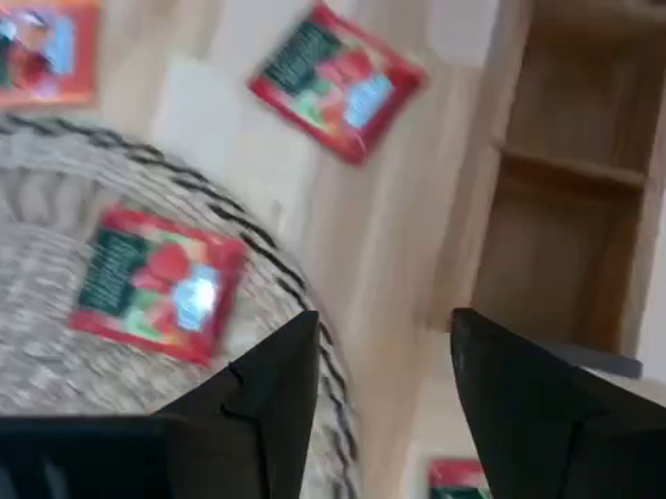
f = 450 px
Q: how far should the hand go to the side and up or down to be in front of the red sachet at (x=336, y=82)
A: Move 0.6 inches to the left and 2.4 inches up.
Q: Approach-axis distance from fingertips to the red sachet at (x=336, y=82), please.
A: Roughly 6.4 inches.
